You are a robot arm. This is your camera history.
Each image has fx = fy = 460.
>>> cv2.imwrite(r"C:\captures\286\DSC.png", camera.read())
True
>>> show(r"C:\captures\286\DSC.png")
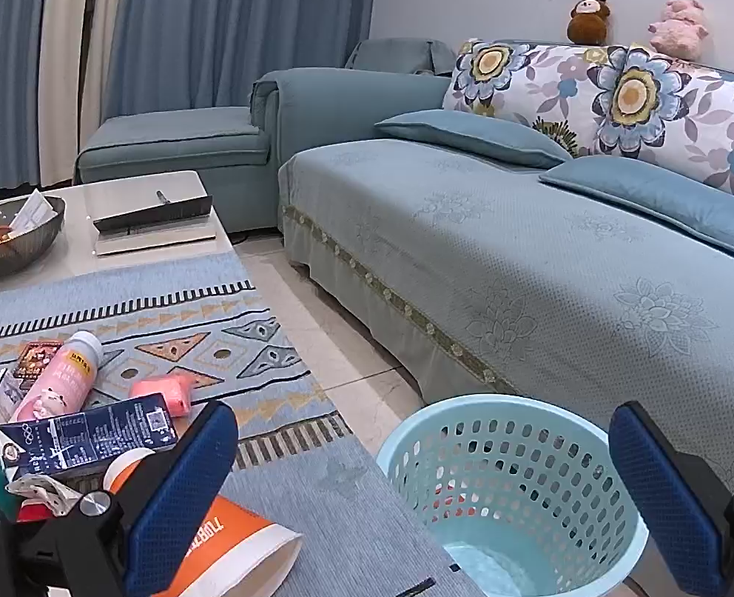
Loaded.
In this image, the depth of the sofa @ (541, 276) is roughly 62.7 centimetres.
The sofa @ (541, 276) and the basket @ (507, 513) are 33.9 centimetres apart.
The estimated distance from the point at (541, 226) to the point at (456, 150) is 59.2 centimetres.
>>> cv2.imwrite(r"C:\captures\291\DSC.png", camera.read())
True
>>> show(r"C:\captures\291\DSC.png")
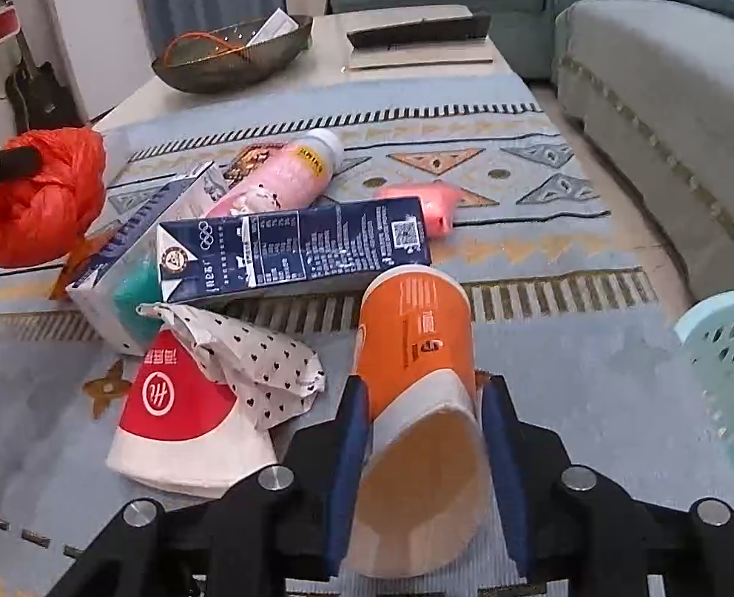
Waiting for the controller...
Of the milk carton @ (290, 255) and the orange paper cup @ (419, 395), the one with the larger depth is the milk carton.
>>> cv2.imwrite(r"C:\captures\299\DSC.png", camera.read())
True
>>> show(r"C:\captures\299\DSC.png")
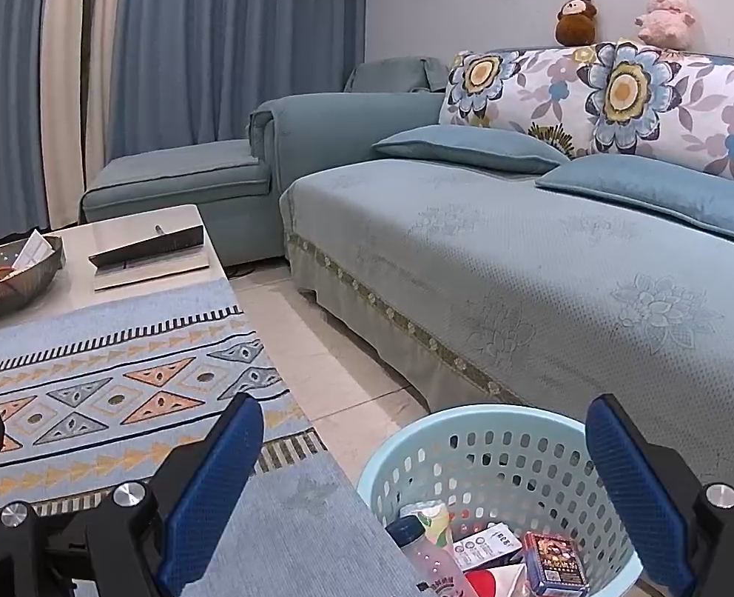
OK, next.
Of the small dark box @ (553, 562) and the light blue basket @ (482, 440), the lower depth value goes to the small dark box.
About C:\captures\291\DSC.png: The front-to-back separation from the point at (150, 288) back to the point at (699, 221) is 40.4 centimetres.
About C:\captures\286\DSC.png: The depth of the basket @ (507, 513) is 53.2 centimetres.
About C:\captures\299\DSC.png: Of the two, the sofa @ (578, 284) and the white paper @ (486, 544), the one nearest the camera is the white paper.
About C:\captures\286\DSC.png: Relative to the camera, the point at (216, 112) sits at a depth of 196.5 centimetres.
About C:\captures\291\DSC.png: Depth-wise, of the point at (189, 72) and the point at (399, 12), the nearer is the point at (189, 72).
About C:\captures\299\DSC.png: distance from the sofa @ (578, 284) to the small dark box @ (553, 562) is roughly 35.9 centimetres
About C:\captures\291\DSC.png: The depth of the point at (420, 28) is 58.1 centimetres.
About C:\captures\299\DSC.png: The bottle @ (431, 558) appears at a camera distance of 37.0 centimetres.
